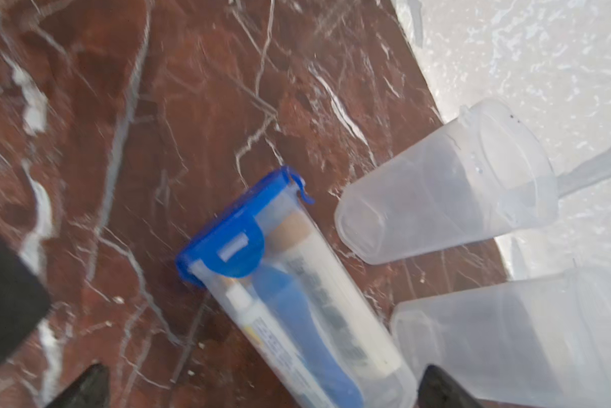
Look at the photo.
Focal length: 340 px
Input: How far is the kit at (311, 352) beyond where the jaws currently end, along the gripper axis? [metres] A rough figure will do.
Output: Roughly 0.07 metres.
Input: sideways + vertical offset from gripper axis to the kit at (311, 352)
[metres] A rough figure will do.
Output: Shift 0.03 metres right and 0.08 metres down.
